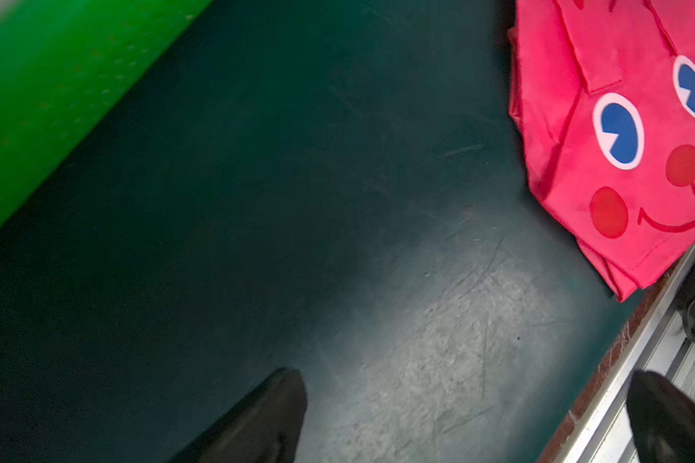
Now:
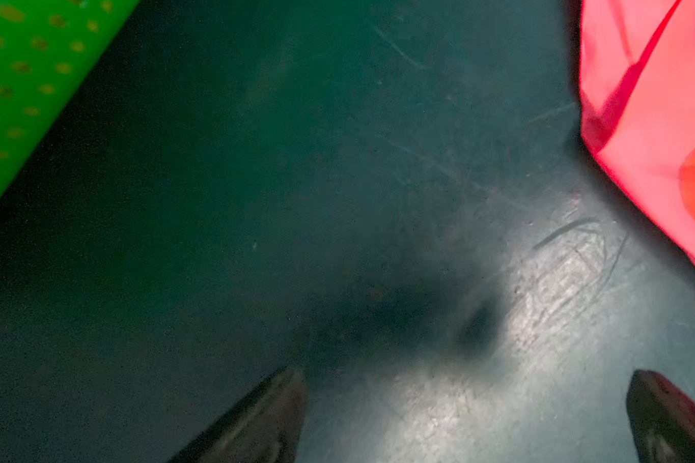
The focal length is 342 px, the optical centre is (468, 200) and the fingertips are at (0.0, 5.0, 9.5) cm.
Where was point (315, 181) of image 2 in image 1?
[281, 191]
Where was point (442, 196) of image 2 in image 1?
[375, 205]
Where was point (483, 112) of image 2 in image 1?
[406, 149]
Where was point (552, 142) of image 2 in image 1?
[455, 173]
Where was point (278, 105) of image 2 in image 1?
[255, 135]
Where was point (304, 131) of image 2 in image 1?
[274, 155]
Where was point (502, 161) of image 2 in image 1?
[419, 183]
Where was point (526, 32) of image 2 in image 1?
[436, 98]
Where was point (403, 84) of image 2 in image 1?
[349, 127]
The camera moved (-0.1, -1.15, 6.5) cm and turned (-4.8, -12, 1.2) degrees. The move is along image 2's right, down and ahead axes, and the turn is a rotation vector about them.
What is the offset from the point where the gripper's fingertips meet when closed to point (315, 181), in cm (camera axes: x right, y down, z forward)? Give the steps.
In image 1: (281, 191)
Lens distortion: small
With the camera's turn undone = (281, 191) rotated by (4.8, 12, -1.2) degrees = (365, 167)
Parallax in x = 365 - 315 = 50 px
Pixels from centre = 365 - 468 = -103 px
Depth = (focal length * move right - pixels from centre * move ahead) / parallax = (342 * (-0.1) - (-103) * 6.5) / 50 = (-34.2 - (-669.5)) / 50 = 635.3 / 50 = 12.7 cm
Right of the camera = (x - centre x) * depth / focal length = (315 - 468) * 12.7 / 342 = -5.7 cm
Down from the camera = (y - centre y) * depth / focal length = (181 - 200) * 12.7 / 342 = -0.7 cm
Offset = (right, down, depth) - fingertips = (-5.7, -0.7, 12.7) - (0.0, 5.0, 9.5) = (-5.7, -5.7, 3.2) cm
Is that point where the fingertips would close? no
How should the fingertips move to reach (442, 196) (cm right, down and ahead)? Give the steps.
In image 1: (375, 205)
Lens distortion: small
With the camera's turn undone = (375, 205) rotated by (4.8, 12, -1.2) degrees = (449, 178)
Parallax in y = 178 - 196 = -18 px
Pixels from centre = 178 - 200 = -22 px
Depth = (focal length * move down - pixels from centre * move ahead) / parallax = (342 * (-1.15) - (-22) * 6.5) / (-18) = (-393.3 - (-143)) / (-18) = -250.3 / (-18) = 13.9 cm
Right of the camera = (x - centre x) * depth / focal length = (442 - 468) * 13.9 / 342 = -1.1 cm
Down from the camera = (y - centre y) * depth / focal length = (196 - 200) * 13.9 / 342 = -0.2 cm
Offset = (right, down, depth) - fingertips = (-1.1, -0.2, 13.9) - (0.0, 5.0, 9.5) = (-1.1, -5.2, 4.4) cm
Is that point where the fingertips would close? no
